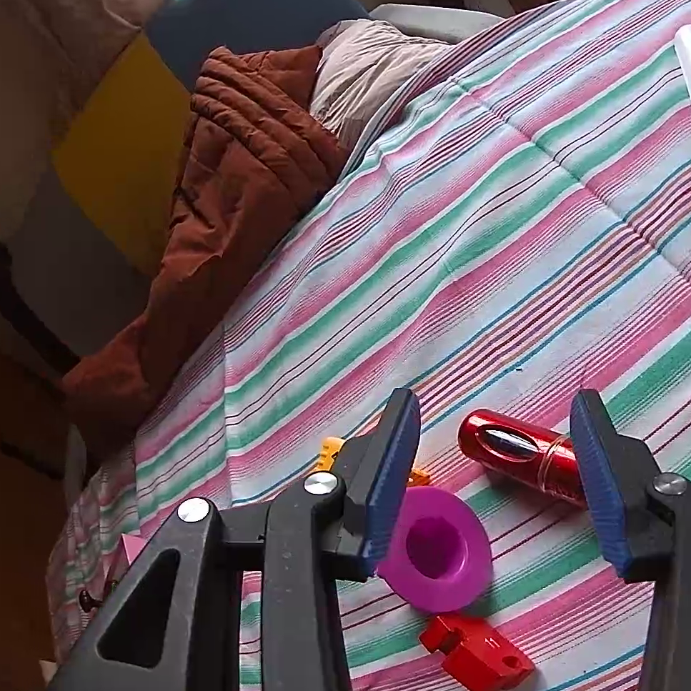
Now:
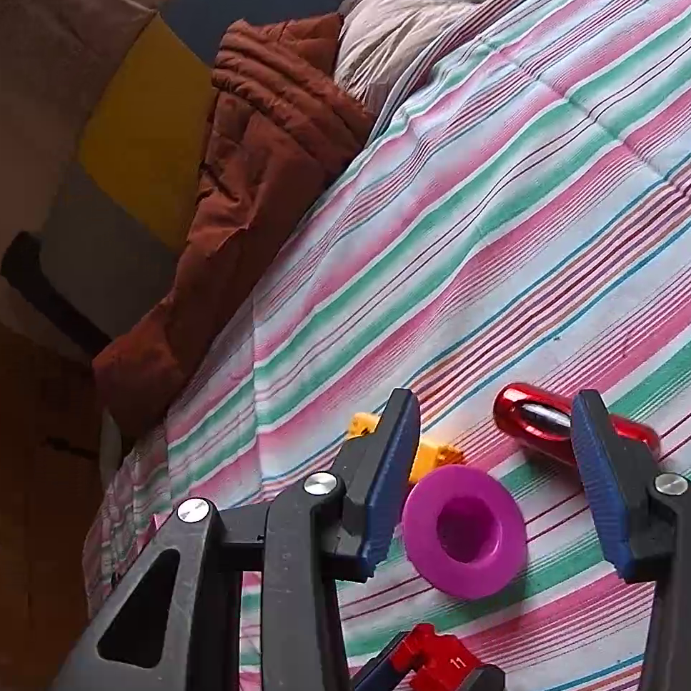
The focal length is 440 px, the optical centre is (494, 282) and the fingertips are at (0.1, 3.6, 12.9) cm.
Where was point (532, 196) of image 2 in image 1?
[497, 235]
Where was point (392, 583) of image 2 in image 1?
[360, 603]
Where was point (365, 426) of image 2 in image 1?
[336, 450]
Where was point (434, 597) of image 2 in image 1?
[402, 615]
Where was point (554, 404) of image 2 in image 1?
[517, 429]
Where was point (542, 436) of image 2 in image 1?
[506, 459]
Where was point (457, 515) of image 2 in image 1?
[424, 536]
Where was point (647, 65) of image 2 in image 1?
[612, 110]
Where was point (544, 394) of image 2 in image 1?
[508, 420]
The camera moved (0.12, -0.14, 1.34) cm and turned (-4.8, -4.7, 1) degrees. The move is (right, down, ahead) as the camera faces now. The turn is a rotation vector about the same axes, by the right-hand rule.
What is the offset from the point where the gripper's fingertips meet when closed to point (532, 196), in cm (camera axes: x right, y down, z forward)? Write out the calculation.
Same point in image 1: (497, 235)
Lens distortion: small
Without the rotation = (497, 235) rotated by (4.8, 4.7, -1) degrees = (532, 197)
Parallax in y = 197 - 196 = 1 px, too small to triangulate
Estimated depth: about 25.4 cm
Right of the camera = (x - centre x) * depth / focal length = (532 - 494) * 25.4 / 440 = 2.2 cm
Down from the camera = (y - centre y) * depth / focal length = (196 - 282) * 25.4 / 440 = -5.0 cm
Offset = (right, down, depth) - fingertips = (2.2, -5.0, 25.4) - (0.1, 3.6, 12.9) = (2.1, -8.6, 12.5) cm
If I closed now, would that point be between the fingertips? no
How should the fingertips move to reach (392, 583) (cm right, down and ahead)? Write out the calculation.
Same point in image 1: (360, 603)
Lens distortion: too large to triangulate
Estimated depth: about 18.3 cm
Right of the camera: about -5.2 cm
Down from the camera: about 15.5 cm
Offset = (right, down, depth) - fingertips = (-5.2, 15.5, 18.3) - (0.1, 3.6, 12.9) = (-5.3, 11.9, 5.4) cm
If I closed now, would that point be between the fingertips? no
